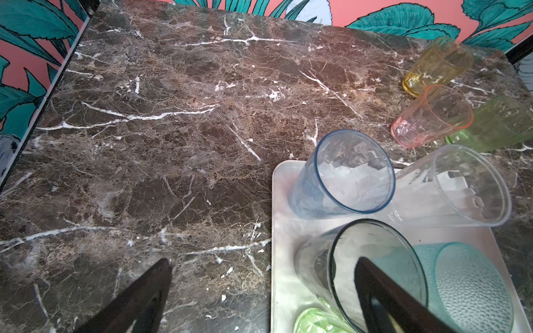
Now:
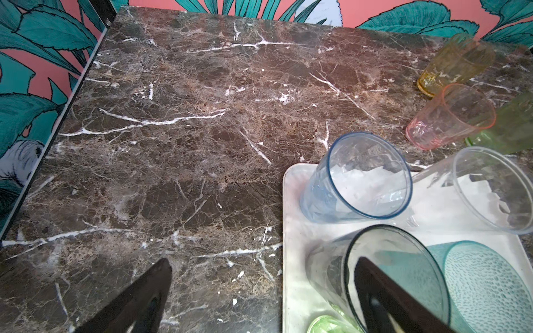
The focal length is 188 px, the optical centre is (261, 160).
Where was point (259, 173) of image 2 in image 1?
[248, 169]
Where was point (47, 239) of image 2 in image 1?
[25, 238]
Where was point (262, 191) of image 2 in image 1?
[251, 188]
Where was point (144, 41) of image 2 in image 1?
[129, 32]
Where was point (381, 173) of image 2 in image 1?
[366, 169]
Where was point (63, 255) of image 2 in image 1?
[42, 255]
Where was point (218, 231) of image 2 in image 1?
[207, 228]
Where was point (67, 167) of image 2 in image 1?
[46, 163]
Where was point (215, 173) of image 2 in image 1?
[204, 169]
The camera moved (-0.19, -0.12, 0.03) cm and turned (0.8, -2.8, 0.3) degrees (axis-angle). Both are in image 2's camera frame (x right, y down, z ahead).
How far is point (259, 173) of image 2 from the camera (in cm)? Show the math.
Match in image 1: (248, 169)
Lens distortion: small
Corrected for the turn = (248, 169) rotated by (-0.8, 2.8, -0.3) degrees = (257, 172)
Disparity in x = 257 - 259 = -2 px, too small to triangulate
Depth ≈ 32.2 cm
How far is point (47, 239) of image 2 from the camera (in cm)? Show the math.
Match in image 1: (25, 238)
Lens distortion: small
Corrected for the turn = (25, 238) rotated by (-0.8, 2.8, -0.3) degrees = (46, 238)
Disparity in x = 46 - 47 = -1 px, too small to triangulate
Depth ≈ 26.0 cm
